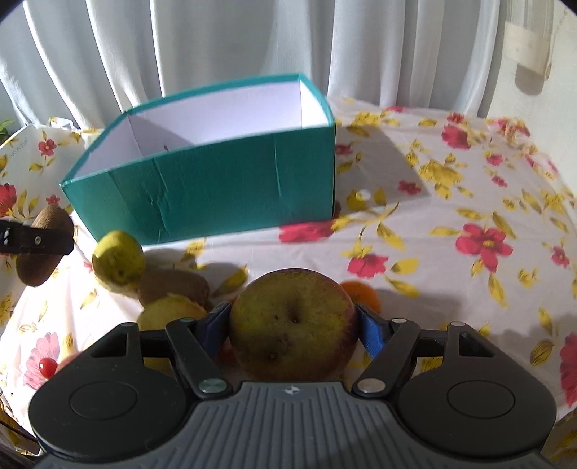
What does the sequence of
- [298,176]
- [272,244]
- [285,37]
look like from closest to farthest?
[298,176]
[272,244]
[285,37]

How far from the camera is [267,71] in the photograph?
18.00 inches

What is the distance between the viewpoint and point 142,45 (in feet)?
1.160

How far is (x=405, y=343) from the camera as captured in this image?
0.244 ft

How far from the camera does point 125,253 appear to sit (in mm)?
208

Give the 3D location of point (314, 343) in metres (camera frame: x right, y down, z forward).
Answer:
(0.009, 0.041, 0.105)

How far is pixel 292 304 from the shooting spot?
4.50 inches

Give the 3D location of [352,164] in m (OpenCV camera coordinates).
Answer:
(0.082, -0.108, 0.352)

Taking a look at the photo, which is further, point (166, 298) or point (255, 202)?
point (255, 202)

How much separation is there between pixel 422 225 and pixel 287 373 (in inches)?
9.25

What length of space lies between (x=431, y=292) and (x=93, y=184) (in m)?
0.334

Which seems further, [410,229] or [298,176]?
[410,229]

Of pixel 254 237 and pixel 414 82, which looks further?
pixel 414 82

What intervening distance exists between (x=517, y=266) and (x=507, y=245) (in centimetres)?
3.0

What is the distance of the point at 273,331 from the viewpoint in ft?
0.352

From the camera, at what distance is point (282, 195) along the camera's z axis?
0.251m

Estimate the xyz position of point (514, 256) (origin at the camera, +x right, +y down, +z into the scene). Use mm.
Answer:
(257, 15, 233)

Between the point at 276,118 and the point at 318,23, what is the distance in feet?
0.755

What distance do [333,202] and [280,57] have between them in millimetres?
366

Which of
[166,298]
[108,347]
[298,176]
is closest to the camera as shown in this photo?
[108,347]

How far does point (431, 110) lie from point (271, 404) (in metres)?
0.613

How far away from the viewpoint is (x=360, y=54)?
16.42 inches

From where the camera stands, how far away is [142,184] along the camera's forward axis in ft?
0.706
